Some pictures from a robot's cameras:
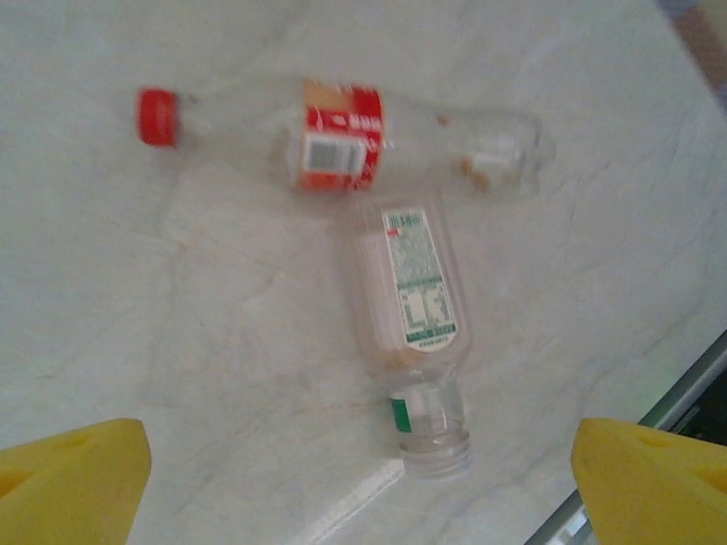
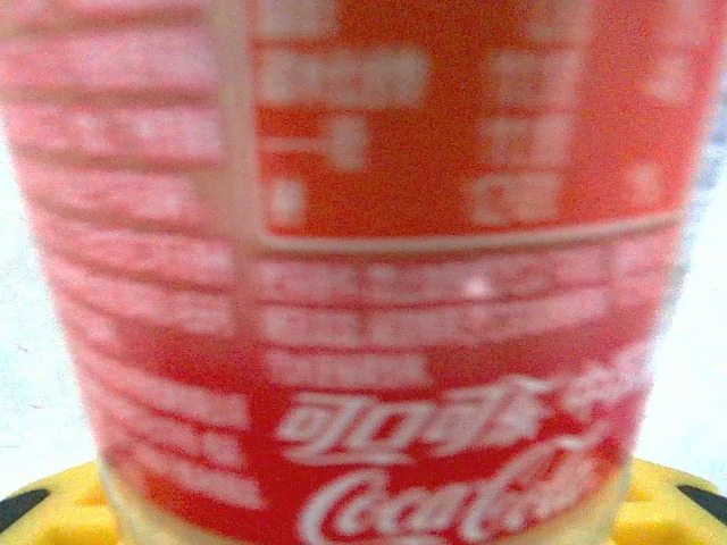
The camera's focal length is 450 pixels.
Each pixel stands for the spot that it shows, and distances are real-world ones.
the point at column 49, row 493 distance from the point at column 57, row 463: 3.8 inches.
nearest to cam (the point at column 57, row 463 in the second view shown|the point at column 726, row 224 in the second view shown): The point at column 57, row 463 in the second view shown.
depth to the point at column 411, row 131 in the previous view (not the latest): 10.0 inches.
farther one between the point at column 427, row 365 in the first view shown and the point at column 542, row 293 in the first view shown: The point at column 542, row 293 in the first view shown.
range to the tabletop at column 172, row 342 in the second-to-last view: 10.0 inches.
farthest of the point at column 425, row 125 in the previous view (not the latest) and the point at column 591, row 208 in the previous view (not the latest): The point at column 591, row 208 in the previous view (not the latest).
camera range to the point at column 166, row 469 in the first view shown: 9.5 inches.
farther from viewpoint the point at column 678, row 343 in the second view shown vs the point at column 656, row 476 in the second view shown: The point at column 678, row 343 in the second view shown.
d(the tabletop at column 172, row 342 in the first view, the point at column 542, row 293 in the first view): 10.0 inches.
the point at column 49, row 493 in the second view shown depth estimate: 2.4 inches.
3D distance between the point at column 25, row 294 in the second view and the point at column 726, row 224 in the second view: 16.6 inches.
